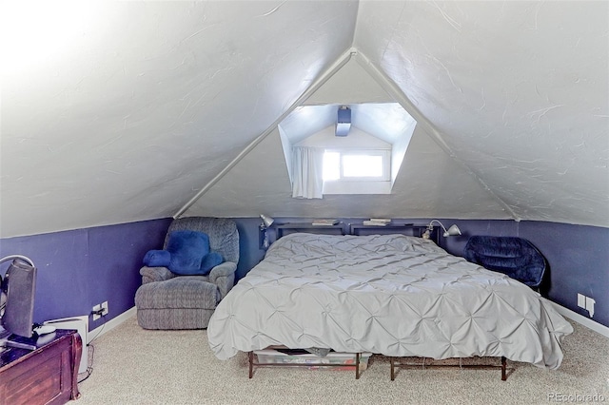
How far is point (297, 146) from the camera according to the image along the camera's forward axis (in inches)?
155

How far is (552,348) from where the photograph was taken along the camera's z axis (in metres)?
2.00

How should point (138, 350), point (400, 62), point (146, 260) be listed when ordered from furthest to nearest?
point (146, 260), point (138, 350), point (400, 62)

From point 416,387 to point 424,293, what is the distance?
0.60 meters

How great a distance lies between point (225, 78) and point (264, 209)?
2.64 meters

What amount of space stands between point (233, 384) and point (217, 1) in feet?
7.03

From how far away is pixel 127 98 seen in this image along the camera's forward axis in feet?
4.75

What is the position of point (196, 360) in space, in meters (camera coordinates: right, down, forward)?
(-0.81, 1.18, 2.41)

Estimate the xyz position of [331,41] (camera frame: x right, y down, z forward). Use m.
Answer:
(0.17, -1.02, 2.04)

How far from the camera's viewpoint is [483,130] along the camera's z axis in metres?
2.31

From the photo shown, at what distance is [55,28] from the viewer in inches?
37.1

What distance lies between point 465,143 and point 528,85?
1.28 metres

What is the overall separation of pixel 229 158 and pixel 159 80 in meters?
1.82

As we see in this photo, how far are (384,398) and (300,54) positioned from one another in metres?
2.16

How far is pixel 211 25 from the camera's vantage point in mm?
1308

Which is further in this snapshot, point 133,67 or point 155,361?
point 155,361

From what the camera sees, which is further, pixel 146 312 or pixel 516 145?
pixel 146 312

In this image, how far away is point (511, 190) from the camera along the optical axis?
10.6 feet

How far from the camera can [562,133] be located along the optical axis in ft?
5.75

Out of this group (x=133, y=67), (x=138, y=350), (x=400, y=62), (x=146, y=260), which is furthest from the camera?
(x=146, y=260)

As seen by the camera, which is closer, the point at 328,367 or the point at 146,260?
the point at 328,367

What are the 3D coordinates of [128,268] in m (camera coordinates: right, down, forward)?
(-1.81, 0.68, 3.33)

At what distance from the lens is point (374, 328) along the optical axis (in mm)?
2027
